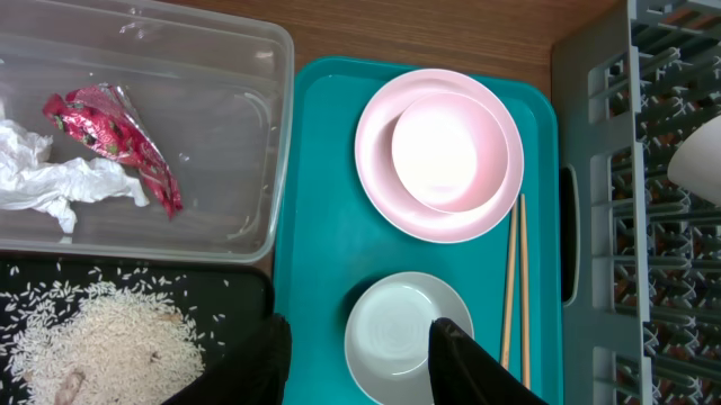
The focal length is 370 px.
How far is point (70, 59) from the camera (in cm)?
34.2
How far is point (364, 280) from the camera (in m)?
0.370
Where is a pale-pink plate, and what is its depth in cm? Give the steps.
Position in the image: (436, 226)
Edge pixels: (376, 93), (502, 218)
Apparent size = √((502 − 376)² + (218 − 93)²) = 177 px
Physical size ≈ 18.5 cm
Depth = focal length × physical size / apparent size = 370 × 18.5 / 177 = 38.7 cm
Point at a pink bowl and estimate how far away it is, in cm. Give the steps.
Position in the image: (448, 138)
Edge pixels: (450, 93), (450, 212)
Apparent size = 212 − 93 = 119 px
Physical size ≈ 11.9 cm
Depth = focal length × physical size / apparent size = 370 × 11.9 / 119 = 37.0 cm
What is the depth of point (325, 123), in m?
0.383
